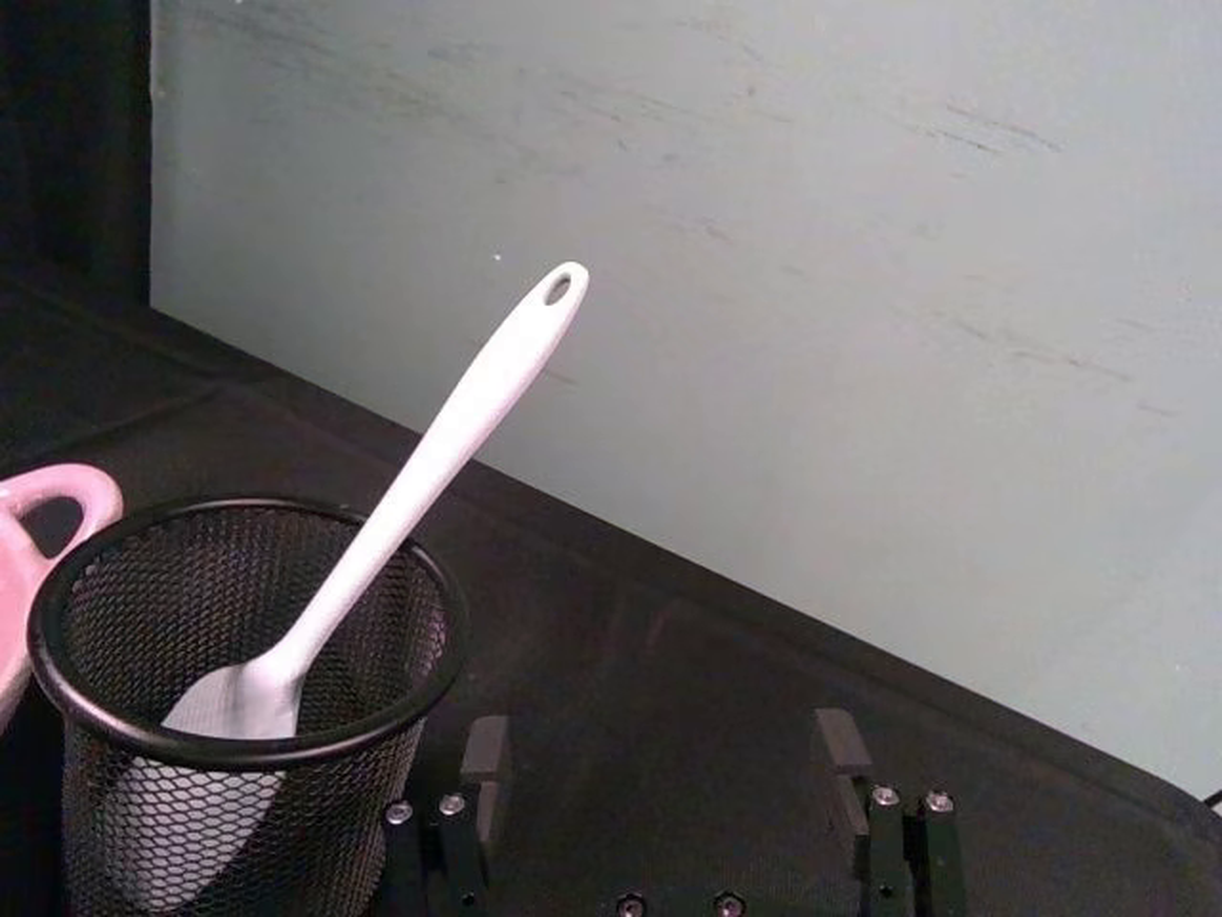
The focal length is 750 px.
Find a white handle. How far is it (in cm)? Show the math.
Position in the image: (503, 371)
Endpoints: (273, 663), (583, 268)
Size in the image = √((583 − 273)² + (663 − 268)²) = 502 px
Physical size ≈ 13.5 cm
Depth = focal length × physical size / size in the image = 750 × 13.5 / 502 = 20.2 cm
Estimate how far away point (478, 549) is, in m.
0.38
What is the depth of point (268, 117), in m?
0.76
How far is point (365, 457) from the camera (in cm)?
42.0
